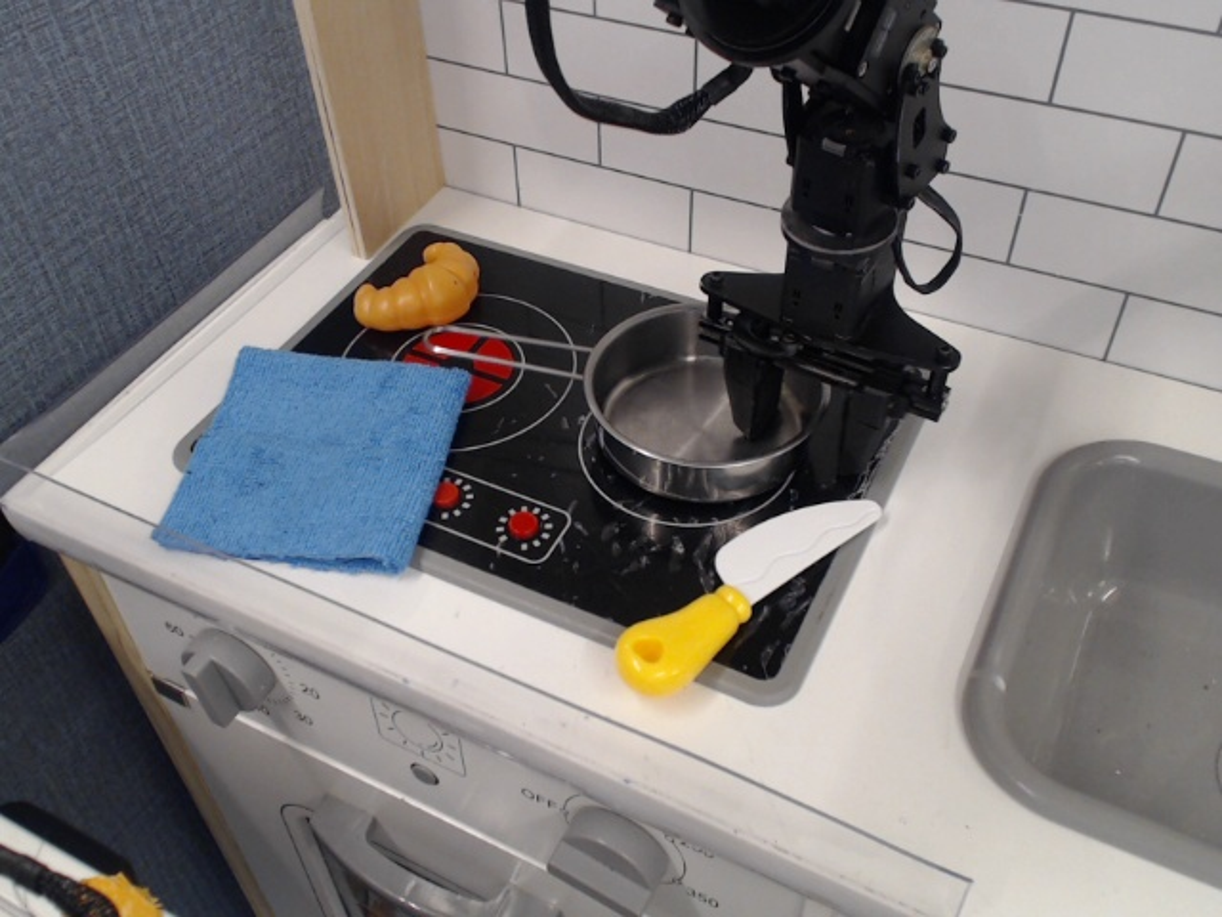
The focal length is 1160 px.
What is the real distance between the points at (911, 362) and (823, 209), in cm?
6.7
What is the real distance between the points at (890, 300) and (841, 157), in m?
0.084
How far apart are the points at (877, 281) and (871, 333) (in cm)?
1.9
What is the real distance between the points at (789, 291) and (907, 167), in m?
0.067
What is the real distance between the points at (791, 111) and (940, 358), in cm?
10.5
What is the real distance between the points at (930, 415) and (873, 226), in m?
0.081
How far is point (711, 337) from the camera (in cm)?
46.8
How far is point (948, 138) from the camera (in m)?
0.390
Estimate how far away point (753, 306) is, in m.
0.441
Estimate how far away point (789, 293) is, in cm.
42.2
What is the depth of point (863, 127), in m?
0.379
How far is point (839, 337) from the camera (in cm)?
42.4
